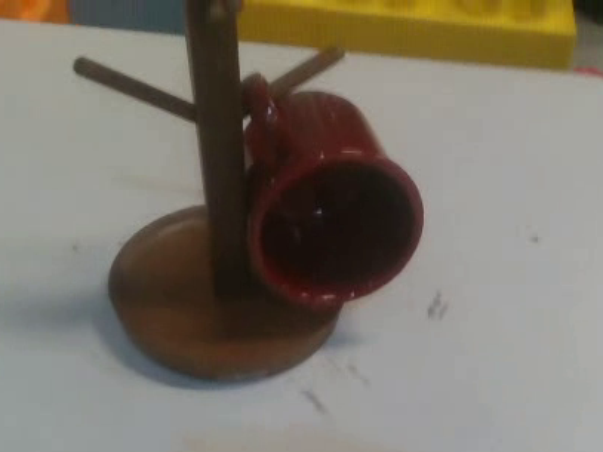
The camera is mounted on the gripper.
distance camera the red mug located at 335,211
It's roughly 56.6 cm from the lens.
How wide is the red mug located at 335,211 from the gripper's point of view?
Looks like 8.8 cm.
